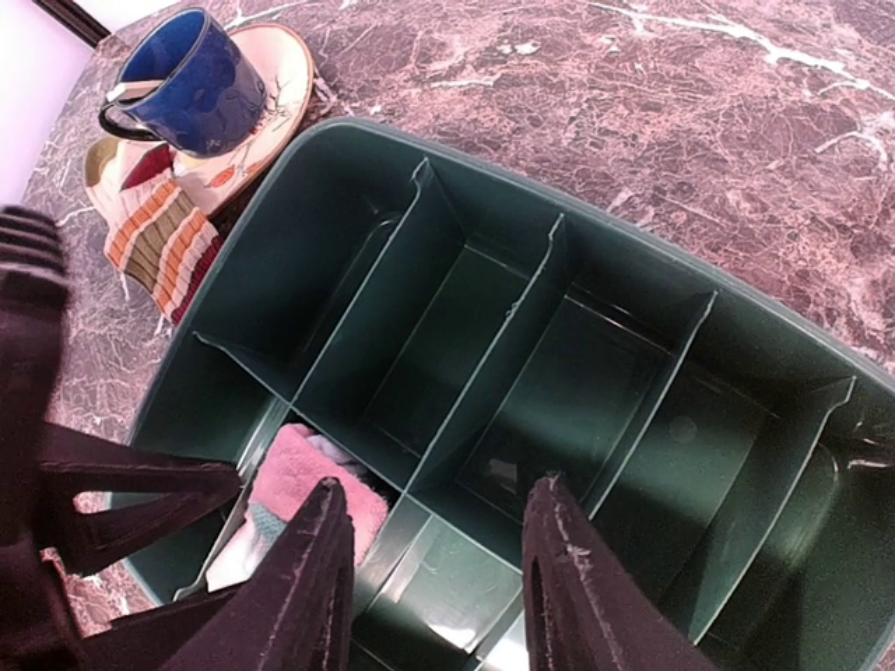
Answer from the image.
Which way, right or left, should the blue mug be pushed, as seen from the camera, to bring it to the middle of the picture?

Right

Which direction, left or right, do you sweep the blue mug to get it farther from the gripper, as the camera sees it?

Left

